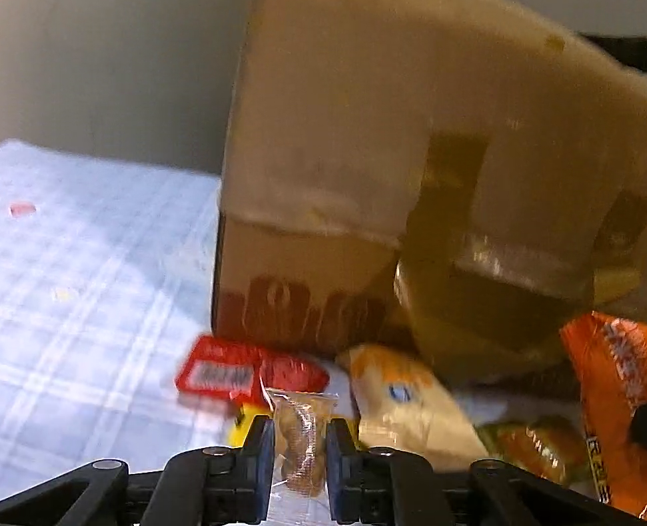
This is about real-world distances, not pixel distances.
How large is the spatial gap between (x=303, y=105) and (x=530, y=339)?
0.179m

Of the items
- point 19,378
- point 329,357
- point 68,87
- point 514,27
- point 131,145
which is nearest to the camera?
point 514,27

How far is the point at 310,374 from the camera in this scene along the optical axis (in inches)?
10.71

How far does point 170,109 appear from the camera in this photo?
1.287 metres

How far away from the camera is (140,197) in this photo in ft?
1.491

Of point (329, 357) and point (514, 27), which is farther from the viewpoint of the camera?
point (329, 357)

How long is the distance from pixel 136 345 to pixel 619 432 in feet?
0.852

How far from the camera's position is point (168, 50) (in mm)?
1191

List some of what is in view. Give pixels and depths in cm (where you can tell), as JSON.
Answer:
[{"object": "pale yellow packet", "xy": [406, 407], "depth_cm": 19.3}, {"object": "small clear-wrapped biscuit", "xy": [302, 447]}, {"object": "large cardboard box", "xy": [439, 160], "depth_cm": 22.6}, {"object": "red packet", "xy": [234, 373], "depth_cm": 26.2}, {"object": "green-and-orange wrapper", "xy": [532, 440], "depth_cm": 26.6}]

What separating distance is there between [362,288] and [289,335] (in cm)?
5.2

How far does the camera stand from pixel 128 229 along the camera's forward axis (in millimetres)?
398

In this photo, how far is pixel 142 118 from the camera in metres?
1.223

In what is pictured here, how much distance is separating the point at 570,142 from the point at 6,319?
0.339m

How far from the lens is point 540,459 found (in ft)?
0.832

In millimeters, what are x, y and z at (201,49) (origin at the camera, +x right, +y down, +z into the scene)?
(-331, -602, 1276)

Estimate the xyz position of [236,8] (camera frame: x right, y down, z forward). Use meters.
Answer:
(-0.242, -0.748, 1.306)

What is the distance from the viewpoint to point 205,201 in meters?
0.469

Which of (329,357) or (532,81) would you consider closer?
(532,81)
